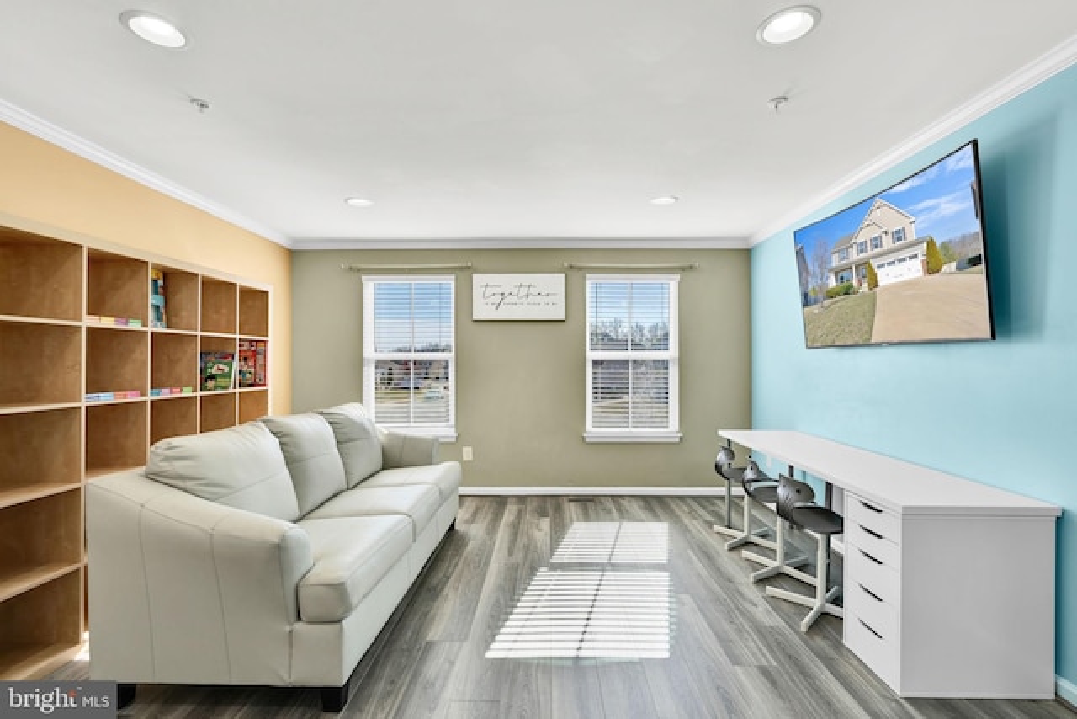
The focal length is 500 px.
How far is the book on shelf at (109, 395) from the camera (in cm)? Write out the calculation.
Opposite edges: (85, 398), (141, 395)
Physical size ≈ 27.4 cm
Size in pixels = sqrt((141 - 85)^2 + (398 - 395)^2) = 56 px
Depth = focal length * physical size / size in pixels = 500 * 27.4 / 56 = 244.6 cm
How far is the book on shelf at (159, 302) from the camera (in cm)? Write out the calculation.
Opposite edges: (157, 269), (159, 328)
Physical size ≈ 33.7 cm
Size in pixels = sqrt((159 - 157)^2 + (328 - 269)^2) = 59 px
Depth = focal length * physical size / size in pixels = 500 * 33.7 / 59 = 285.6 cm
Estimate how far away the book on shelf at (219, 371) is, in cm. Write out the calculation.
Opposite edges: (216, 351), (216, 390)
Physical size ≈ 26.2 cm
Size in pixels = 390 - 351 = 39 px
Depth = focal length * physical size / size in pixels = 500 * 26.2 / 39 = 335.9 cm
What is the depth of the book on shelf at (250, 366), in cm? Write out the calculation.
Opposite edges: (253, 339), (252, 387)
Physical size ≈ 35.5 cm
Size in pixels = sqrt((253 - 252)^2 + (387 - 339)^2) = 48 px
Depth = focal length * physical size / size in pixels = 500 * 35.5 / 48 = 369.8 cm
